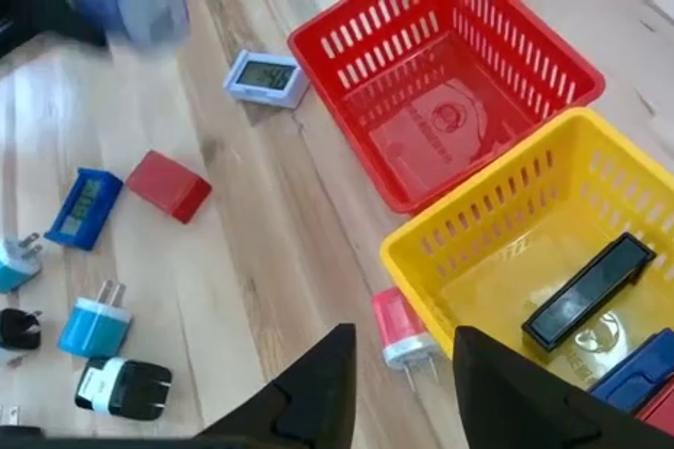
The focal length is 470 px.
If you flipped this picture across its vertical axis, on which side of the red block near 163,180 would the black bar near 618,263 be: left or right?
Left.

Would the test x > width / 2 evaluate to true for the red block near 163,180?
No.

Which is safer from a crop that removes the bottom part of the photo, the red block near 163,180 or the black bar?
The red block.

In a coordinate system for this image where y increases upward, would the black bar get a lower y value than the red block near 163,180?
Yes.

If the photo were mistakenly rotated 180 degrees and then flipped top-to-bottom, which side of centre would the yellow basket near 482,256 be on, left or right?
Left.

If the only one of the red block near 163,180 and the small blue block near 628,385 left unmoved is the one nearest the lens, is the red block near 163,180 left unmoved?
No.

